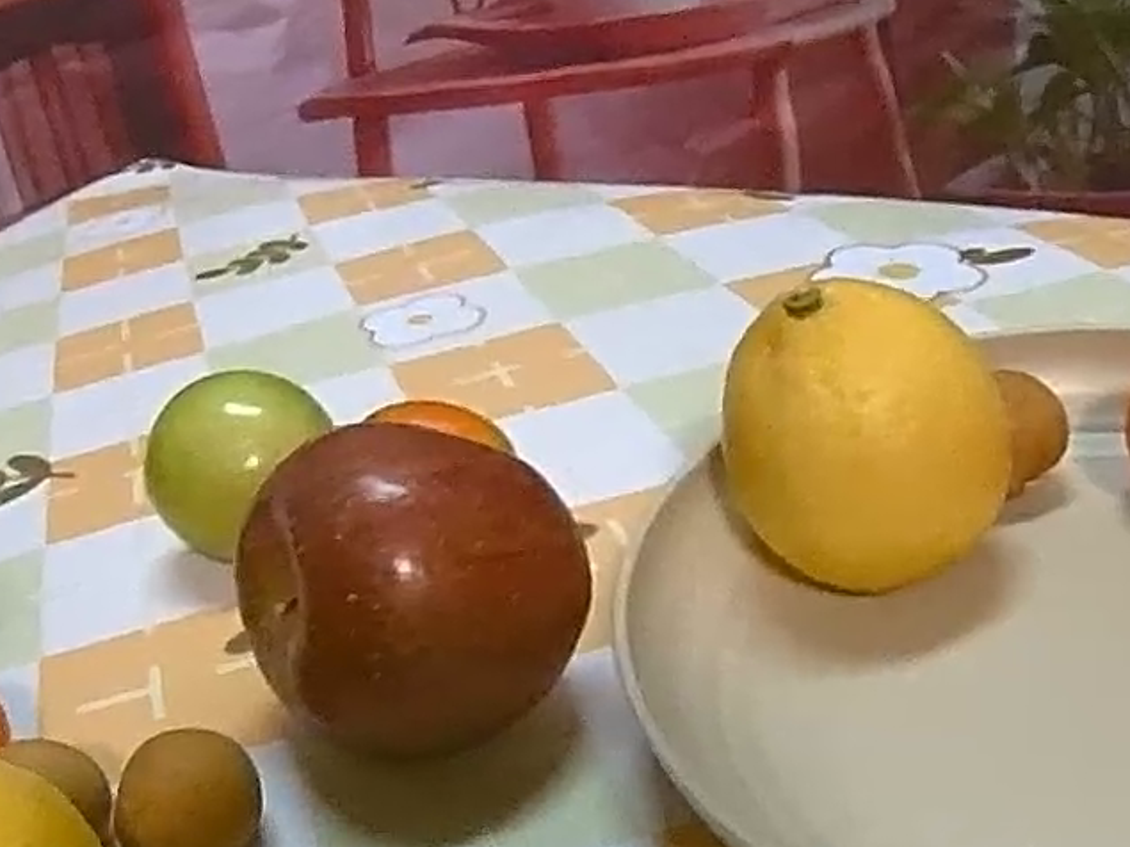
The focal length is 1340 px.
**Suppose the image were accidentally flipped horizontally. Would the dark red apple then show up to the left or right of the small brown fruit at pixel column 1031, row 429?**
right

**Does a leftward nudge carry the lemon toward the centre or away from the centre of the image?**
toward the centre

**If the aim is to nudge the small brown fruit at pixel column 1031, row 429 so it ends up nearer the dark red apple, should the gripper contact the small brown fruit at pixel column 1031, row 429 on its right or left side from the camera's perspective?**
right

**If the photo were mistakenly rotated 180 degrees and then flipped top-to-bottom, which side of centre would the lemon be on, right or left?**
left

